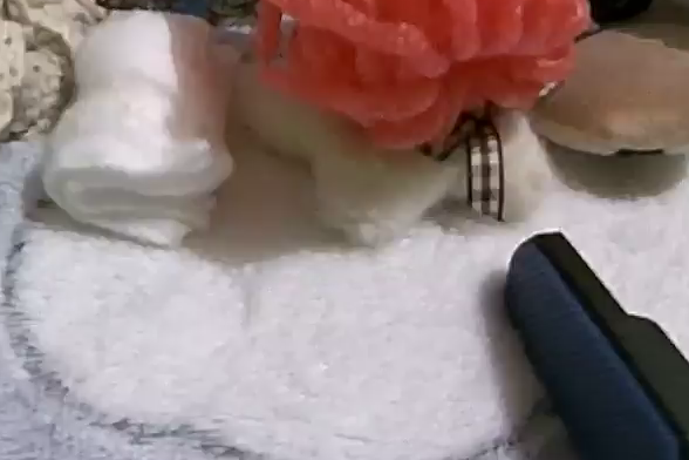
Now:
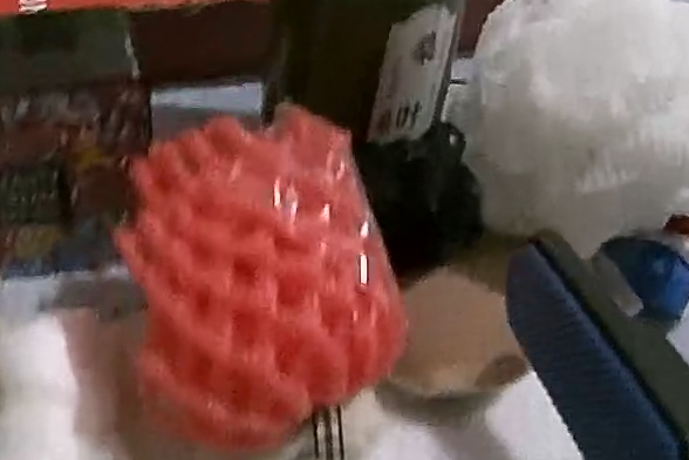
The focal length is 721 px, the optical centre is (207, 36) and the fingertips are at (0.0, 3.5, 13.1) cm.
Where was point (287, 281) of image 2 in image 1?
out of view
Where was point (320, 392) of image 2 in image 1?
[489, 16]
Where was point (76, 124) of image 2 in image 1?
out of view
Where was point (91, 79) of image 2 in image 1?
out of view
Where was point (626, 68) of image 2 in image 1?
out of view
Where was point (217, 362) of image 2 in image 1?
out of view
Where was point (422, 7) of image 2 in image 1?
out of view
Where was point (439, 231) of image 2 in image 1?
out of view
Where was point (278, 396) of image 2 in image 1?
out of view
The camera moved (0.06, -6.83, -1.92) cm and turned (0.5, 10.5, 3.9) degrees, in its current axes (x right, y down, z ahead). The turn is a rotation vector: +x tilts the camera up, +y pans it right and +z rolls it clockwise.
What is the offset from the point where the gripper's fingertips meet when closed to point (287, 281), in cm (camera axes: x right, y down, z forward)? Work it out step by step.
Same point in image 1: out of view, so can't triangulate
Depth ≈ 12.6 cm
Right of the camera ≈ 1.5 cm
Down from the camera ≈ 4.5 cm
Offset = (right, down, depth) − fingertips = (1.5, 4.5, 12.6) − (0.0, 3.5, 13.1) = (1.5, 1.0, -0.5) cm
Between the fingers? yes
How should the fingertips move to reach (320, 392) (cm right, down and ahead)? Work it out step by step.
Same point in image 1: (489, 16)
Lens distortion: too large to triangulate
Depth ≈ 11.8 cm
Right of the camera ≈ 2.0 cm
Down from the camera ≈ 6.4 cm
Offset = (right, down, depth) − fingertips = (2.0, 6.4, 11.8) − (0.0, 3.5, 13.1) = (2.0, 2.9, -1.3) cm
Between the fingers? no
